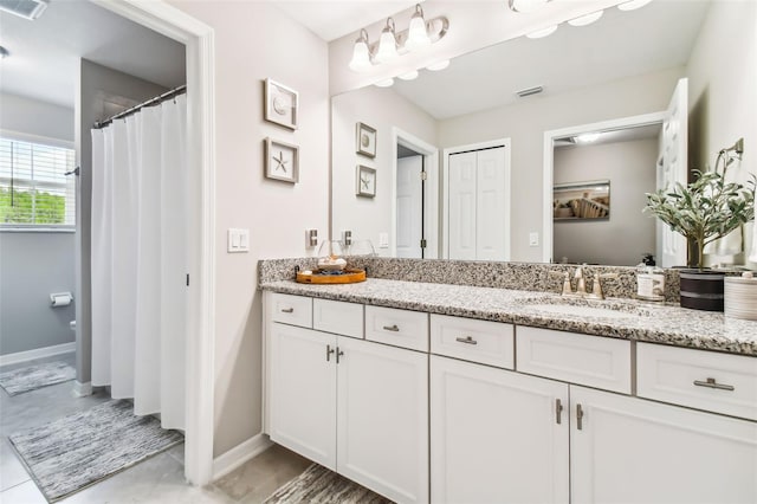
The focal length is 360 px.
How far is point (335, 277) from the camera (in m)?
1.907
